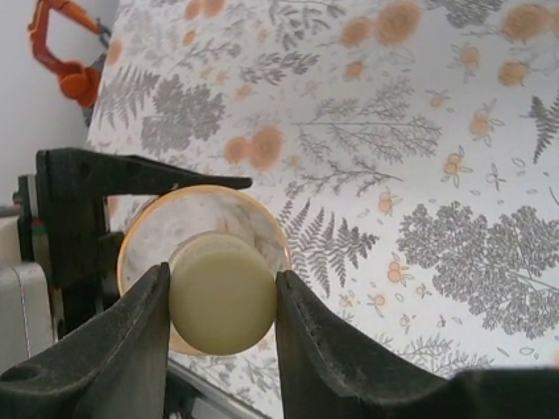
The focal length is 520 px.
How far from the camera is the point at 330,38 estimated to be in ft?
1.687

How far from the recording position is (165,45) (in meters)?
0.685

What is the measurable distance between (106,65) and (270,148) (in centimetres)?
38.4

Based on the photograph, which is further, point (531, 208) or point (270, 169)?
point (270, 169)

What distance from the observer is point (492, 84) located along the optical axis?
1.348ft

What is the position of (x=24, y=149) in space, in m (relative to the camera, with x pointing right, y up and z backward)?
(-0.397, 0.094, -0.772)

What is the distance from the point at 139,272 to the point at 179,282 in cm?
6.5

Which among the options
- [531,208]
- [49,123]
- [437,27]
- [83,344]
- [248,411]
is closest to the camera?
[83,344]

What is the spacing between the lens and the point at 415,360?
0.414 meters

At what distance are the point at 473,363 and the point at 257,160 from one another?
28.2 cm

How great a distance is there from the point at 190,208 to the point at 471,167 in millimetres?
291

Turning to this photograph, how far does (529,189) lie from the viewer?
384 millimetres

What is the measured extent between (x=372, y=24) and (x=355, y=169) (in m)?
0.137

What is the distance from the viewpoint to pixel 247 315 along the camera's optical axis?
0.139m

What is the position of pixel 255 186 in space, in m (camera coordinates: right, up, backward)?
(-0.027, 0.024, -0.547)

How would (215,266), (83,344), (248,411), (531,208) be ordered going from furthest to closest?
(248,411)
(531,208)
(215,266)
(83,344)

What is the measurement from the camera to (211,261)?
13.4 cm

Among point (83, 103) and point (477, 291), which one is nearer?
point (477, 291)

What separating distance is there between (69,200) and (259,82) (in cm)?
36.9

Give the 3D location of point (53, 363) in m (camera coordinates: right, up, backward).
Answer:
(-0.034, -0.023, -0.076)

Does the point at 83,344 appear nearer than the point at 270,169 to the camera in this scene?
Yes

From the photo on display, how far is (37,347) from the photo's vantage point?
17.0 cm

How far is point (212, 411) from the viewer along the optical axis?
0.535 metres
